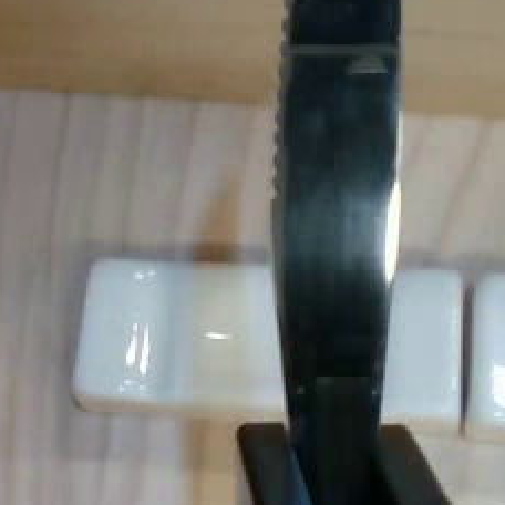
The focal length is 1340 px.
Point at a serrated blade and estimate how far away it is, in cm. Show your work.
Location: (339, 87)
Edges: (278, 135), (398, 137)
Span in the image = √((398 − 278)² + (137 − 135)²) = 120 px
True span ≈ 1.4 cm
Depth = focal length × true span ÷ span in the image = 1340 × 1.4 ÷ 120 = 15.6 cm
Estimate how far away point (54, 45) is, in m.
0.403
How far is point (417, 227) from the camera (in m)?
0.409
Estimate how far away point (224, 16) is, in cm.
36.3
